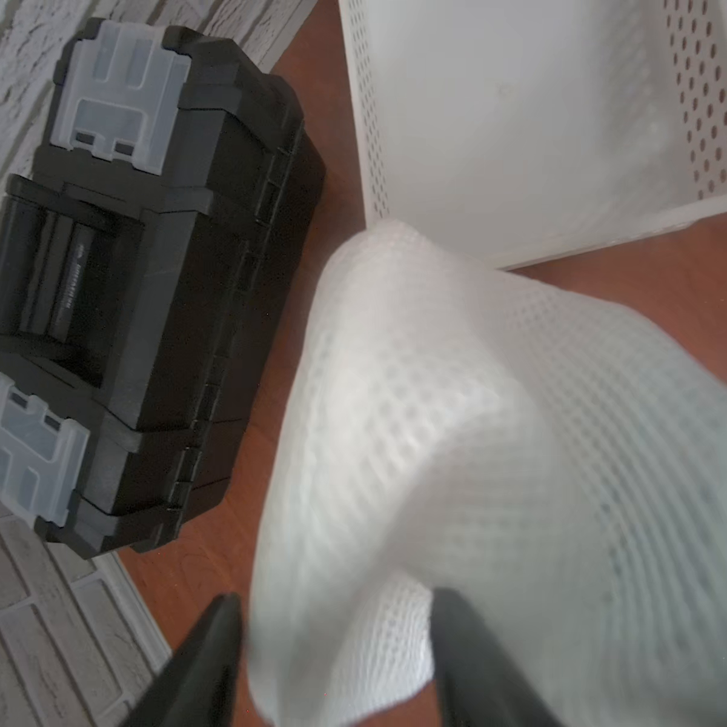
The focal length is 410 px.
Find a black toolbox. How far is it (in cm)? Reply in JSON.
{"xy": [148, 243], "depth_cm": 33.0}
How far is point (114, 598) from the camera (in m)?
0.57
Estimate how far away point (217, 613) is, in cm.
8.1
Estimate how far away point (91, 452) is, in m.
0.35
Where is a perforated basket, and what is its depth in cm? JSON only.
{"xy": [556, 125], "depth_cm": 36.8}
